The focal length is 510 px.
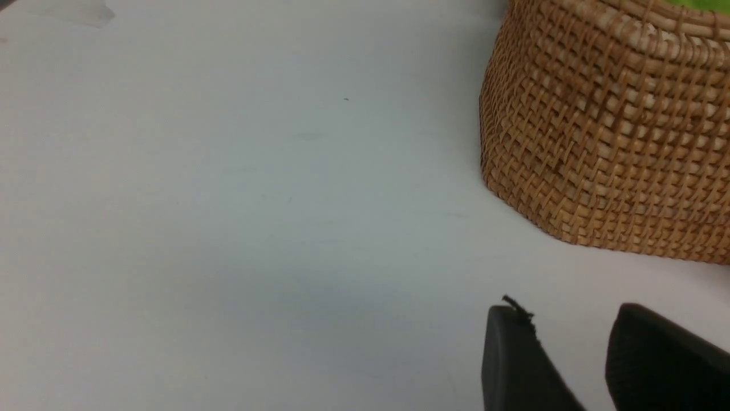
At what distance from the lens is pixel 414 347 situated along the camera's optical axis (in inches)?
8.79

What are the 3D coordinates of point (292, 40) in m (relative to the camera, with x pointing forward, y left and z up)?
(0.399, 0.057, 0.133)

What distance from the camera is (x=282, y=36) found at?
0.401 meters

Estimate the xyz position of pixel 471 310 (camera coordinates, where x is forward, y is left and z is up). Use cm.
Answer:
(23.9, -4.8, -4.6)

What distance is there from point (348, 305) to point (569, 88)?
0.459ft

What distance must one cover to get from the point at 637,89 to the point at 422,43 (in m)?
0.230

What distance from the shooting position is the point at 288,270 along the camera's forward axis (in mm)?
245

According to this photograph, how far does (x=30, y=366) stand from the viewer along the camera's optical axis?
202 millimetres

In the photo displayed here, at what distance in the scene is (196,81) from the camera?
349 mm

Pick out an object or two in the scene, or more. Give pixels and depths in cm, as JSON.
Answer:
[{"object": "basket wall", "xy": [611, 141], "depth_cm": 22.8}]

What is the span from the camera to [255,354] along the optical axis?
0.702 feet

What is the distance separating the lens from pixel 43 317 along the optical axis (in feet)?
0.713

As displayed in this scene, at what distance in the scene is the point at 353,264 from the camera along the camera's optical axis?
252mm

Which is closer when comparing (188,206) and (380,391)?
(380,391)

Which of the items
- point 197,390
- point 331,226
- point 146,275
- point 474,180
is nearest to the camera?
point 197,390

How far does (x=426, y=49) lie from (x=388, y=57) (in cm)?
3.6

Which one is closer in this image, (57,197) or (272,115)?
(57,197)

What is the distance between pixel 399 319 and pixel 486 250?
65 mm
